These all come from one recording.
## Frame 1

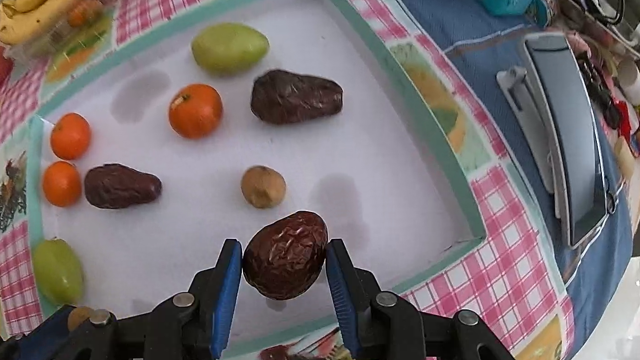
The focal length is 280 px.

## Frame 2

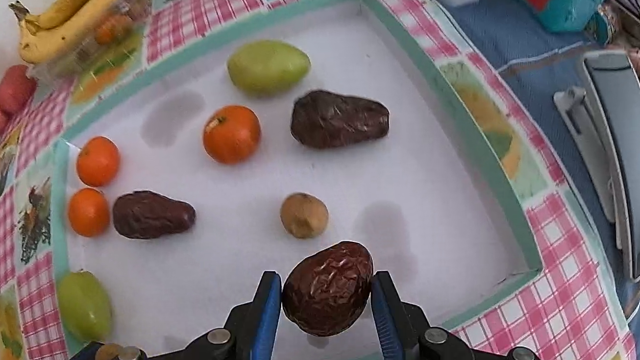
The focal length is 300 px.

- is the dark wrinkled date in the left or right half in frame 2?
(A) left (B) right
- (A)
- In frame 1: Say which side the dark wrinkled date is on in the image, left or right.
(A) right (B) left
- (B)
